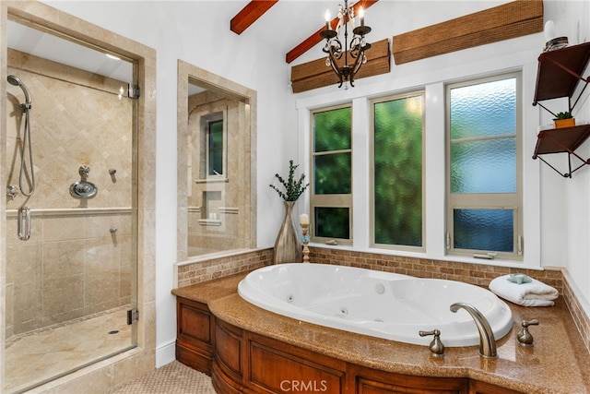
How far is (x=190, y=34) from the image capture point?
2.68 metres

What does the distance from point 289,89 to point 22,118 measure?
250 cm

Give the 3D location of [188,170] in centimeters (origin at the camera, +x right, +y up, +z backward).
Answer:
(-89, 22, -271)

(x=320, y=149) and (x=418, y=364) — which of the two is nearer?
(x=418, y=364)

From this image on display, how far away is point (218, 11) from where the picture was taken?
113 inches

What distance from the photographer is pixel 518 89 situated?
2.53 metres

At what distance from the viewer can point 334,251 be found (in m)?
3.35

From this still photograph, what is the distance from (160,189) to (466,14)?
2.84 metres

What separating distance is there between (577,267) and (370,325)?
4.08ft

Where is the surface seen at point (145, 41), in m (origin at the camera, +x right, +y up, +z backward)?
(-1.09, 1.13, -2.37)

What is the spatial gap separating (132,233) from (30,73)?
3.86 ft

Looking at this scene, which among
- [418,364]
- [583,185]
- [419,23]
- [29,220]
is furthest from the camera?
[419,23]

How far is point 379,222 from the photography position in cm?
320

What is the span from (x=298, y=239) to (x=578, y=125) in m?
2.41

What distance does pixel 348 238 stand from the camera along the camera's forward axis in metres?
3.39

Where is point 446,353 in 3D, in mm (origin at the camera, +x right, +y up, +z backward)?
(685, -708, -1471)

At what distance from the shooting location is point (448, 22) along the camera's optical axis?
2.69 m

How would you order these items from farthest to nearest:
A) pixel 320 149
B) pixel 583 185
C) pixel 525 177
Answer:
pixel 320 149, pixel 525 177, pixel 583 185

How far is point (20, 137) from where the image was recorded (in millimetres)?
1883

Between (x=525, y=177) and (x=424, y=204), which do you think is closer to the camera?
(x=525, y=177)

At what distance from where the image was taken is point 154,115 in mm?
2426

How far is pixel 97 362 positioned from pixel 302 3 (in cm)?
335
